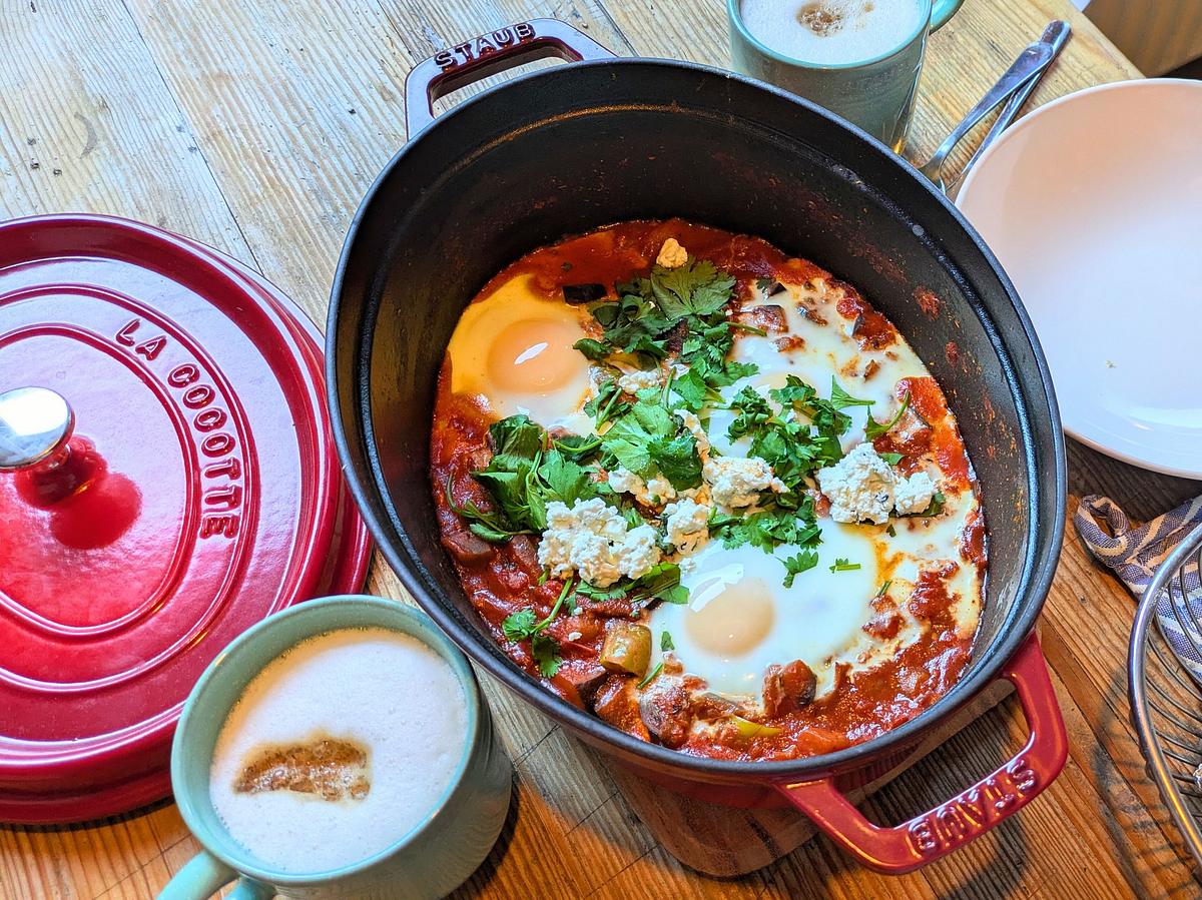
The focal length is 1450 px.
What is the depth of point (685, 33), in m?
0.598
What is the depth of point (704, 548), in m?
0.494
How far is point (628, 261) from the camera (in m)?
0.550
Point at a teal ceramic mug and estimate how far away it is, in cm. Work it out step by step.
Position in the image: (387, 868)
Opposite edges: (175, 738), (507, 808)
Apparent size = sqrt((507 - 175)^2 + (808 - 738)^2) = 339 px
Real size ≈ 9.9 cm
Distance from the camera = focal length * real size / apparent size = 1450 * 9.9 / 339 = 42.3 cm
